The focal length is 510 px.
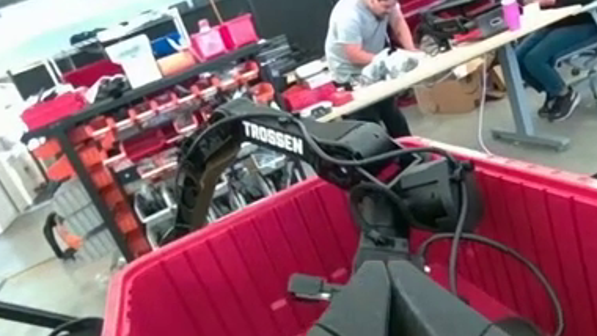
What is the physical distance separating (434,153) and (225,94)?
2.091 meters

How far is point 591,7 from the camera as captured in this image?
9.596 feet

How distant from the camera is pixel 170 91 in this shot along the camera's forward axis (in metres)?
2.481

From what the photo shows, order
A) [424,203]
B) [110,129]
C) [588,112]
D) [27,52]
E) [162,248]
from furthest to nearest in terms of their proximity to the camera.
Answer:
[27,52]
[588,112]
[110,129]
[162,248]
[424,203]

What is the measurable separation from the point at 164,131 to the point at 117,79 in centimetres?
32.1

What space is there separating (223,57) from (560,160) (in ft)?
6.463

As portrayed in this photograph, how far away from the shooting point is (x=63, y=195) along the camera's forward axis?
2922 millimetres

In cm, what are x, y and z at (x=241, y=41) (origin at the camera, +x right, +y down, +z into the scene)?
(-27.6, -61.5, 253.1)

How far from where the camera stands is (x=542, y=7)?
305.3 cm

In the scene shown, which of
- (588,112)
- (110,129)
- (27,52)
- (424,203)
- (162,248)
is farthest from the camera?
(27,52)

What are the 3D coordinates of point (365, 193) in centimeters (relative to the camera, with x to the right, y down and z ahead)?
(7.1, 2.8, 52.7)

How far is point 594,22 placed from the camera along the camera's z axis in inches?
121.24

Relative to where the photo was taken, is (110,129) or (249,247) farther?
(110,129)

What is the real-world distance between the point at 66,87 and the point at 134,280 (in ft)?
8.288

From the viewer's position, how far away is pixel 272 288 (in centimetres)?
65.8

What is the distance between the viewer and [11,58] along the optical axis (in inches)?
209.00

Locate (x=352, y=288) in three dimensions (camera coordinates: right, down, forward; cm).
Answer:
(0.9, 2.1, 8.6)

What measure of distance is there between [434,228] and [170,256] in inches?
12.74

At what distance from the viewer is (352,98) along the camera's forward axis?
8.950 feet

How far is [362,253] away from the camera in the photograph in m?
0.476

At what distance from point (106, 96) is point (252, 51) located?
2.359 feet

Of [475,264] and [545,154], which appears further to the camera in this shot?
[545,154]

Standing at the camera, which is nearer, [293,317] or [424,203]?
[424,203]
